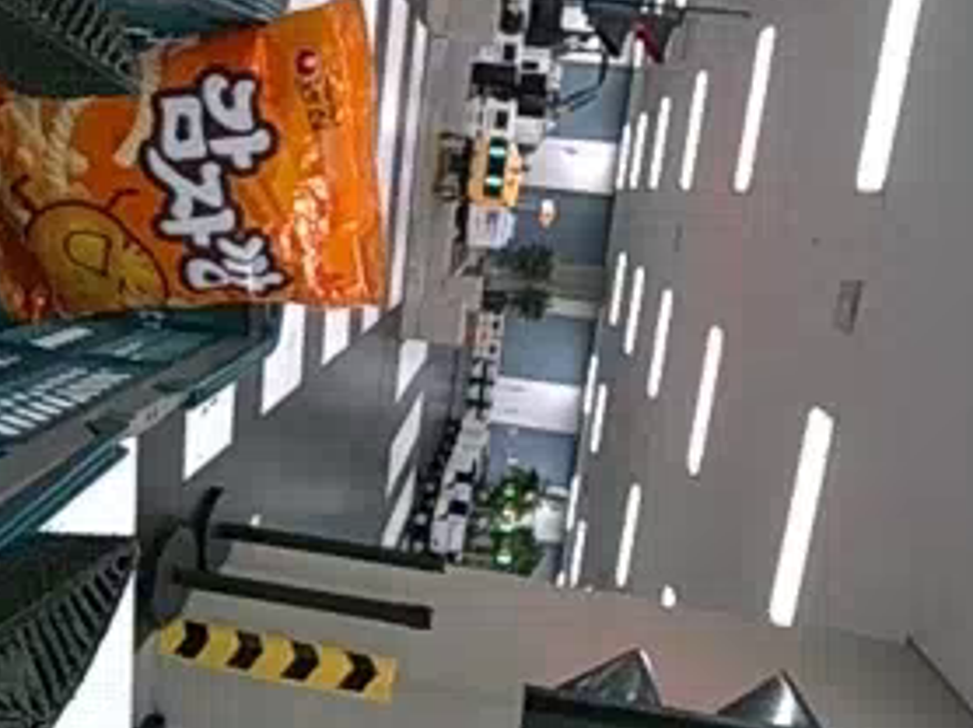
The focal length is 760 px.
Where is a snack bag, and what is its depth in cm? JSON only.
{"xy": [176, 197], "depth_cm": 38.9}
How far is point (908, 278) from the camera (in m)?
3.268
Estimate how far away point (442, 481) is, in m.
10.045
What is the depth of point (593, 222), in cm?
1275.3
